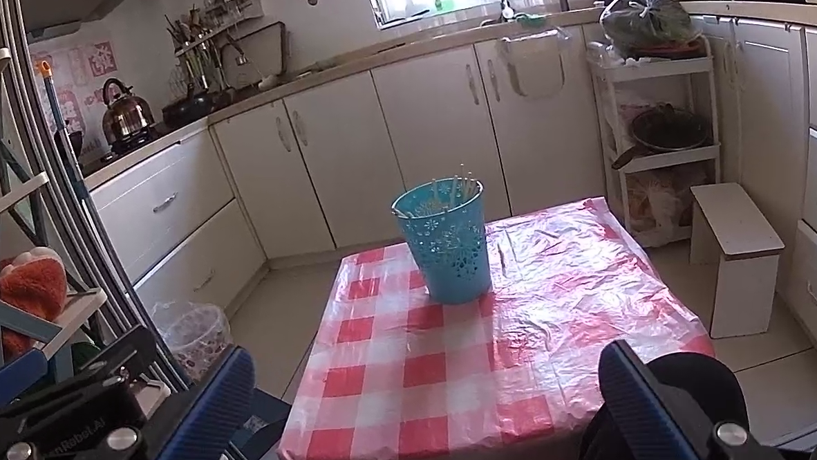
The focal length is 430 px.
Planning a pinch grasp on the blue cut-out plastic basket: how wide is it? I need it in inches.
About 4.3 inches.

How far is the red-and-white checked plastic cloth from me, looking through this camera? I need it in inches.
About 16.9 inches.

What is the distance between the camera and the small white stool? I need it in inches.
About 31.8 inches.

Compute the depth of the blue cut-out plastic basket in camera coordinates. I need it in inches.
About 21.9 inches.

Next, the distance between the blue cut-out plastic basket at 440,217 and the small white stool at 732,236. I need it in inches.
About 29.1 inches.

